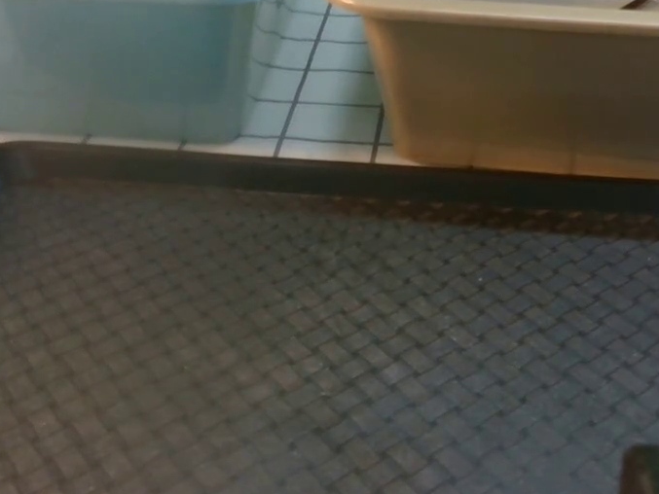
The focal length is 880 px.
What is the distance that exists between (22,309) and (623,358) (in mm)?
231

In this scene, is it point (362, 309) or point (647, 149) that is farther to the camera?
point (647, 149)

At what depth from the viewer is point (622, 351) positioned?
1.045 feet

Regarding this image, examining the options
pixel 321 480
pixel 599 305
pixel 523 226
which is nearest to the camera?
pixel 321 480

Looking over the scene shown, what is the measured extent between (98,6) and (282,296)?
150mm

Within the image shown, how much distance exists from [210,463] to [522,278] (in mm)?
146

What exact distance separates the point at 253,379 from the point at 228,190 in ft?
0.418

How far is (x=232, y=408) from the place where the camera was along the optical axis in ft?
1.012

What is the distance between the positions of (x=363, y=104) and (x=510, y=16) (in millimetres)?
159

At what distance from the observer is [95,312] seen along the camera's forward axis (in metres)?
0.354

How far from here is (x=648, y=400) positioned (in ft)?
0.982

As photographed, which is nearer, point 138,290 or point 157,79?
point 138,290

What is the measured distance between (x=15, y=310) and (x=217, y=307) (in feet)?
0.257

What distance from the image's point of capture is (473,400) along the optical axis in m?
0.304

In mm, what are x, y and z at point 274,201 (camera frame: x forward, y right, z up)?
(411, -25, 21)

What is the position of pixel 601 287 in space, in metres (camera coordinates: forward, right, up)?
(0.348, 0.109, -0.016)

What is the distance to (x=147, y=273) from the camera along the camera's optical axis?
0.372 m

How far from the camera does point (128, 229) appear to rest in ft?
1.301

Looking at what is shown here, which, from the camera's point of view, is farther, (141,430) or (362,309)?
(362,309)

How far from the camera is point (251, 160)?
416 mm

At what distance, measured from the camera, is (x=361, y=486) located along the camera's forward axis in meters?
0.279

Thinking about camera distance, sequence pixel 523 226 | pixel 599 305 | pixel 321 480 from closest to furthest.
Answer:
pixel 321 480
pixel 599 305
pixel 523 226

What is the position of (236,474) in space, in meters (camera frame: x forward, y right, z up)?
(0.286, -0.030, -0.073)
